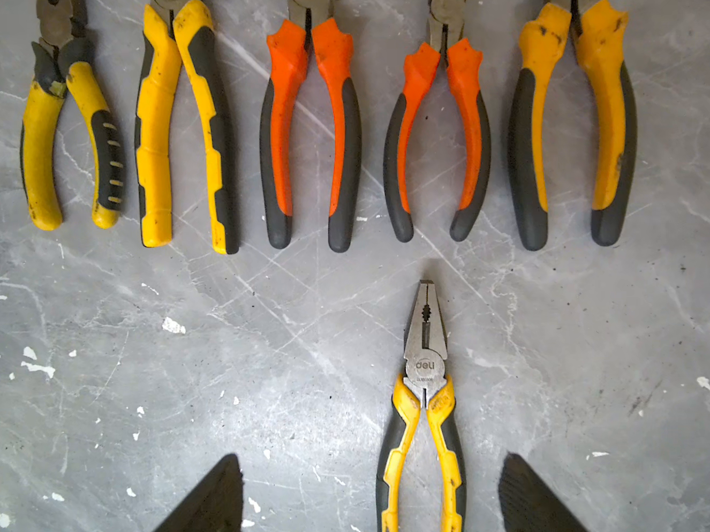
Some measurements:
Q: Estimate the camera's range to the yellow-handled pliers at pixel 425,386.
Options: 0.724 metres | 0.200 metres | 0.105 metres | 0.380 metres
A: 0.200 metres
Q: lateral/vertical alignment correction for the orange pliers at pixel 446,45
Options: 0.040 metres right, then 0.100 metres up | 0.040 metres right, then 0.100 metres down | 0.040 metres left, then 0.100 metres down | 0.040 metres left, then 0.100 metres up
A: 0.040 metres right, then 0.100 metres up
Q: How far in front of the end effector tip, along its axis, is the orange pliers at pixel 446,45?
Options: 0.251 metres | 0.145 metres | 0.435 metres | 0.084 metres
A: 0.145 metres
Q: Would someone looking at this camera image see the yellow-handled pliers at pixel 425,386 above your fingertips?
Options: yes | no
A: yes
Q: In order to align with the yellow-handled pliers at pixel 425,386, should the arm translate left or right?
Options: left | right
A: right
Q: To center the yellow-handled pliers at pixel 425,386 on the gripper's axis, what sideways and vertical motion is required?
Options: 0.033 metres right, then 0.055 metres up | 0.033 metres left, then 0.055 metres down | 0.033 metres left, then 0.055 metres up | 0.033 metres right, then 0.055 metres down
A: 0.033 metres right, then 0.055 metres down
